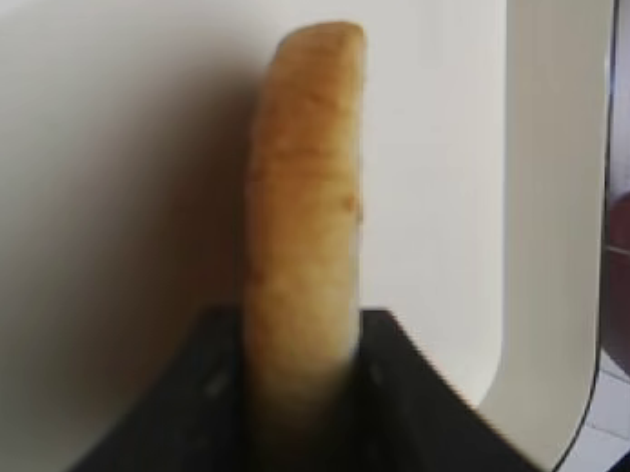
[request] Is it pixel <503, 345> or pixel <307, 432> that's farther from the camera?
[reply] pixel <503, 345>
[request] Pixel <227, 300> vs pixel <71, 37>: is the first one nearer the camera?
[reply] nope
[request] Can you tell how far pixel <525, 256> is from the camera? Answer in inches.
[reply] 9.7
